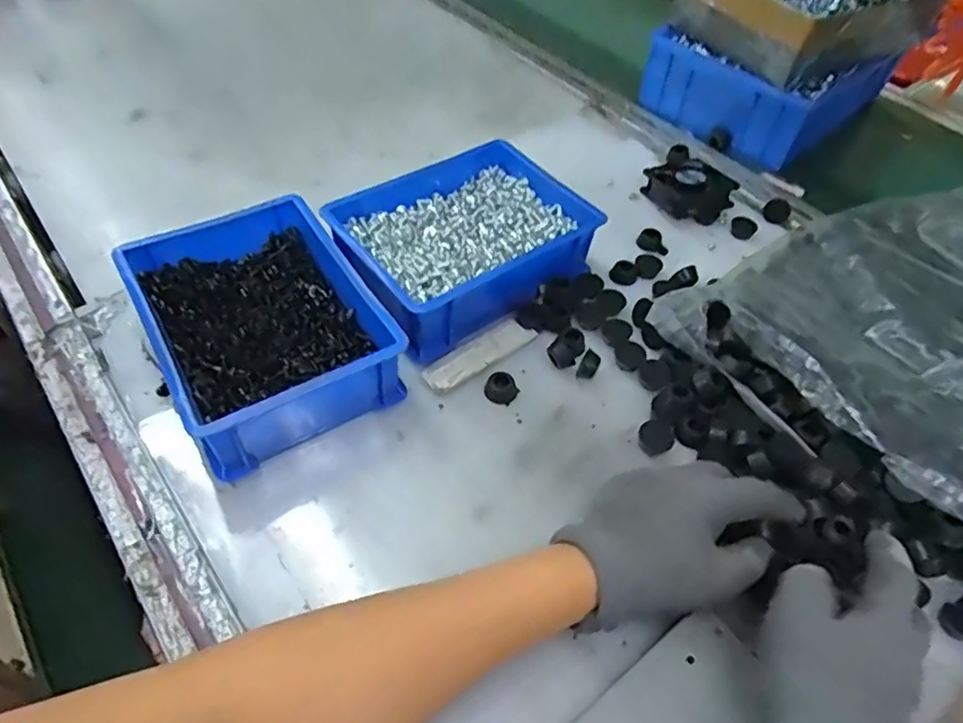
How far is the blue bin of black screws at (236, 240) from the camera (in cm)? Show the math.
Edges: (217, 217), (320, 434)
Real span ≈ 18.0 cm
Apparent span = √((320 − 217)² + (434 − 217)²) = 240 px
Focal length ≈ 620 px
Depth = focal length × real span / apparent span = 620 × 18.0 / 240 = 46.5 cm
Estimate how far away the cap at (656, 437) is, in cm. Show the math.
Edges: (653, 418), (653, 457)
Real span ≈ 2.8 cm
Apparent span = 457 − 418 = 39 px
Depth = focal length × real span / apparent span = 620 × 2.8 / 39 = 44.5 cm
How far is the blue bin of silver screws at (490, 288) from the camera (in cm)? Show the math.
Edges: (382, 305), (572, 189)
Real span ≈ 19.1 cm
Apparent span = √((572 − 382)² + (305 − 189)²) = 223 px
Depth = focal length × real span / apparent span = 620 × 19.1 / 223 = 53.1 cm
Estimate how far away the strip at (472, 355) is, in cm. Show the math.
Edges: (428, 386), (523, 326)
Real span ≈ 8.9 cm
Apparent span = √((523 − 428)² + (386 − 326)²) = 112 px
Depth = focal length × real span / apparent span = 620 × 8.9 / 112 = 49.3 cm
